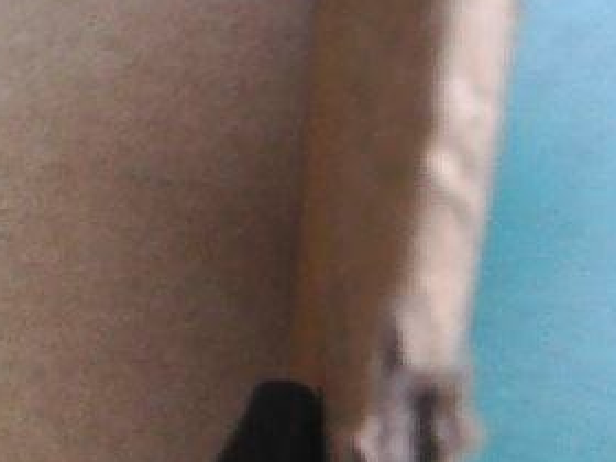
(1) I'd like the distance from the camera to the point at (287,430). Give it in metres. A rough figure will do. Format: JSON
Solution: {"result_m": 0.10}
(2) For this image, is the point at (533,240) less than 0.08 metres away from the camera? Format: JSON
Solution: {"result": false}
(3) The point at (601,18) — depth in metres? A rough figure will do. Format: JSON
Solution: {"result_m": 0.17}
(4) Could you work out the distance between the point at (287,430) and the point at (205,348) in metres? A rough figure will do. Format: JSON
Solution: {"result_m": 0.08}
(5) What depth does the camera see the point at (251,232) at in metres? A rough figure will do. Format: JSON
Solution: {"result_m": 0.18}
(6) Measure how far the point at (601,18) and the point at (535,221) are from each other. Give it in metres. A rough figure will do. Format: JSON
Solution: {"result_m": 0.03}
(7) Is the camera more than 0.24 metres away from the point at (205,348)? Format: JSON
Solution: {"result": false}
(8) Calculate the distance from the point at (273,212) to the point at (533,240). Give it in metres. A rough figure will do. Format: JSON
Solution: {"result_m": 0.04}
